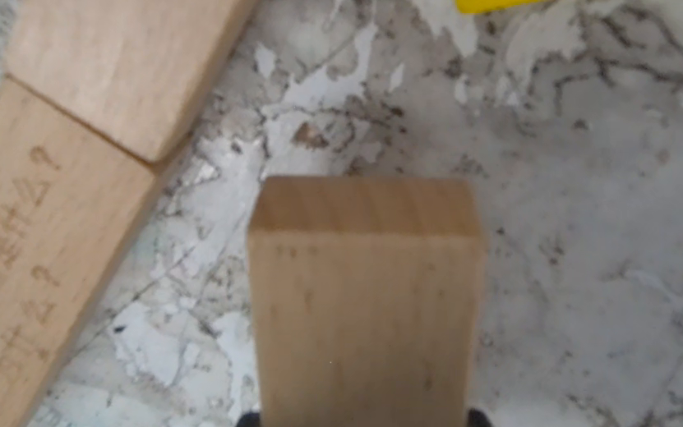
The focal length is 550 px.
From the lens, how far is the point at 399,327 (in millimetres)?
74

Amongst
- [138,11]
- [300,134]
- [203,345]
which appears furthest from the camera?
[203,345]

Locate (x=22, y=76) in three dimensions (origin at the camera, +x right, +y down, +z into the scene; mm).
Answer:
(-44, -18, 75)

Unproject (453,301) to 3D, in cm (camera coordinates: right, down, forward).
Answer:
(1.4, 1.0, 7.2)

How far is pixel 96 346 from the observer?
0.114 metres

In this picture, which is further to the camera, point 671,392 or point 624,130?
point 671,392

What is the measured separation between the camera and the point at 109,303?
109 millimetres

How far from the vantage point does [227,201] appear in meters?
0.097

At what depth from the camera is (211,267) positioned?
0.338 ft

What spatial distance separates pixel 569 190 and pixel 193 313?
0.232ft

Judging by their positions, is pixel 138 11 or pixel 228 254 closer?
pixel 138 11

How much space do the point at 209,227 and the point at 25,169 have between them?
3.0cm

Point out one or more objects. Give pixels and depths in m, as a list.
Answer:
- tan block [361, 311]: 0.074 m

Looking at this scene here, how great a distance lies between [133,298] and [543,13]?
86 mm

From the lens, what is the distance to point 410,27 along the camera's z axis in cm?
8.0

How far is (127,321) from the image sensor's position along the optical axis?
11.1 centimetres

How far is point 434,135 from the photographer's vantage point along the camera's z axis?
0.088m

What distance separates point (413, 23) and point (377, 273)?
1.38 inches
